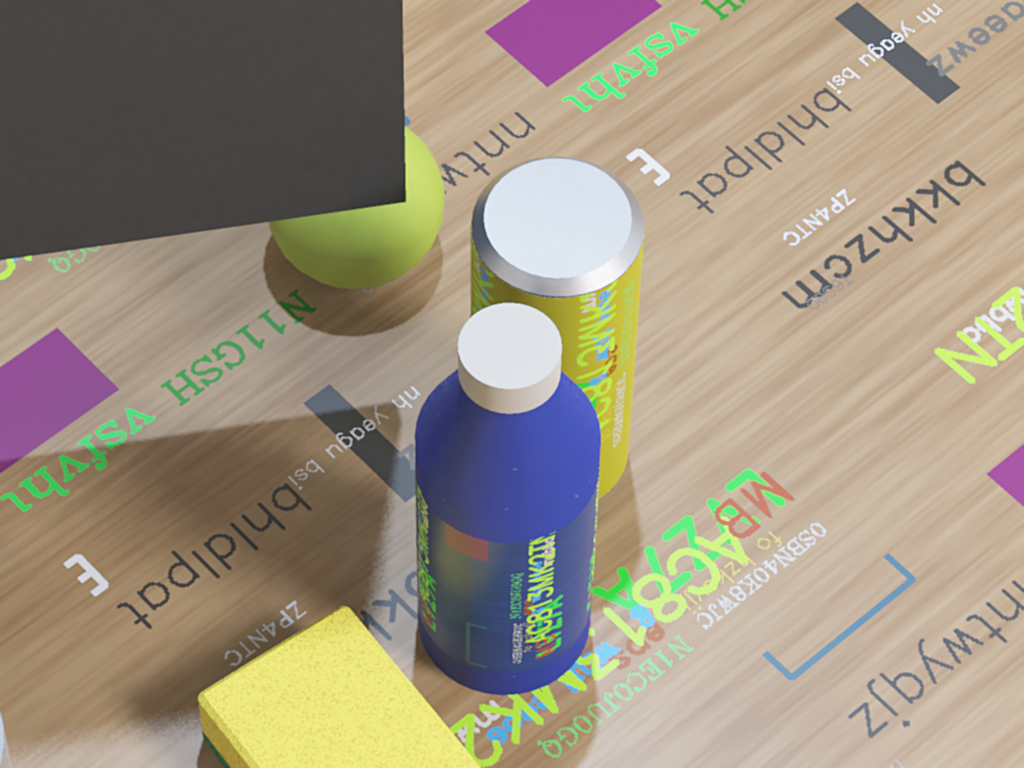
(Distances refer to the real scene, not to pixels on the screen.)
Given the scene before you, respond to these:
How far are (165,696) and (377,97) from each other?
0.21m

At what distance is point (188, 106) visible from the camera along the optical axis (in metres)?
1.14

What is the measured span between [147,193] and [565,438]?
16.0 cm

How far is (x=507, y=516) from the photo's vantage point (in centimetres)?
111.9

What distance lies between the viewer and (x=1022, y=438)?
1.27m

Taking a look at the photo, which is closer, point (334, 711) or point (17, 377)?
point (334, 711)

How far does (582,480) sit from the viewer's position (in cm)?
112.4

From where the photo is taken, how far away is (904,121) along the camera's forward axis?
1.34 meters

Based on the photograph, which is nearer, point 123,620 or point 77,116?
point 77,116

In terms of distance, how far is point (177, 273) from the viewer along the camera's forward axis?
1300mm

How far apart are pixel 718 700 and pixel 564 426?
0.464 feet

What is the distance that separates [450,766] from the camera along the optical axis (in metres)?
1.16

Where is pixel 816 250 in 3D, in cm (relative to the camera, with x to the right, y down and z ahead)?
(10.6, -4.6, 130.9)

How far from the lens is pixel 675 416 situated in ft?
4.17

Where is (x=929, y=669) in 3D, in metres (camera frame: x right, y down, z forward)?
(0.135, 0.092, 1.217)

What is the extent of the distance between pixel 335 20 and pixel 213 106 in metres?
0.05
